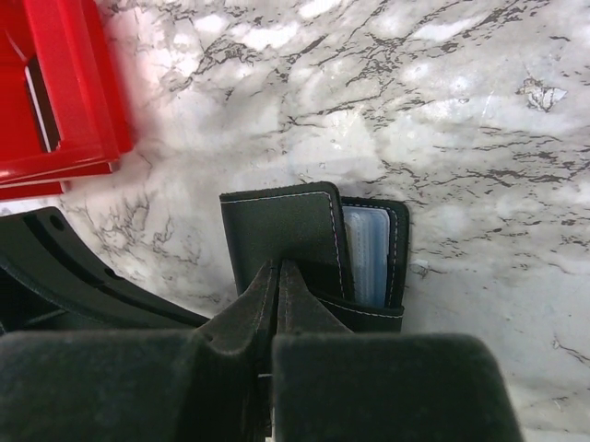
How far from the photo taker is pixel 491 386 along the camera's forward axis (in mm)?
31

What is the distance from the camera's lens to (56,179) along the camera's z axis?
0.751ft

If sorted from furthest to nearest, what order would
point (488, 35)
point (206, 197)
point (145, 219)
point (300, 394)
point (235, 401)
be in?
point (145, 219) → point (206, 197) → point (488, 35) → point (235, 401) → point (300, 394)

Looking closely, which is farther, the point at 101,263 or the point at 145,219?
the point at 145,219

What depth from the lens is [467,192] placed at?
0.12m

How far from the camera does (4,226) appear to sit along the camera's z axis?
126 millimetres

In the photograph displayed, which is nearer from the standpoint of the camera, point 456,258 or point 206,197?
point 456,258

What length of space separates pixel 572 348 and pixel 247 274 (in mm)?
123

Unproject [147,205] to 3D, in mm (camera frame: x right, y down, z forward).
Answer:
(-101, -12, 243)

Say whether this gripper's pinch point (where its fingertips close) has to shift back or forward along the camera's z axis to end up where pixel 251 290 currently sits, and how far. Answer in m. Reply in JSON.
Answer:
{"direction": "back", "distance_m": 0.039}

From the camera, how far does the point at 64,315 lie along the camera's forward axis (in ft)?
0.43

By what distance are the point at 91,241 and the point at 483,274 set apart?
0.991ft

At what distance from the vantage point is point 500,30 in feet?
0.36

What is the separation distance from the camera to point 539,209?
112 millimetres

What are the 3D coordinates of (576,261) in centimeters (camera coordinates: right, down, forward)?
(8.5, 1.1, 10.9)

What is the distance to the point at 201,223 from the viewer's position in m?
0.21

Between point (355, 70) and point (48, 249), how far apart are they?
141mm

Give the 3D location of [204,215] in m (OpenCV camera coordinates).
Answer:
(-0.054, -0.005, 0.210)

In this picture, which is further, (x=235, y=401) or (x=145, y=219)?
(x=145, y=219)

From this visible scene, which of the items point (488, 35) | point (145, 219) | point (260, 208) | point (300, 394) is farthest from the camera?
point (145, 219)

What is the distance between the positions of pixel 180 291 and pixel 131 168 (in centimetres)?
9.0

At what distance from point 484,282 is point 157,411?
0.12 m

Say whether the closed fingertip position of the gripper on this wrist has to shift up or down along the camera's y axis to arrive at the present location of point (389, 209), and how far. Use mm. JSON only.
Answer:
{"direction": "up", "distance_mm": 25}

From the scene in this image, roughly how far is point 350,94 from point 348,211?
0.05 meters

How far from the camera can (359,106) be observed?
140mm

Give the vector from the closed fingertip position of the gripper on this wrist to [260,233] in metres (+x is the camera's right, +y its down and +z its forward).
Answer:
(-0.010, -0.015, 0.003)

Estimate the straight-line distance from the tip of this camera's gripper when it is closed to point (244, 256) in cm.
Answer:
2.2
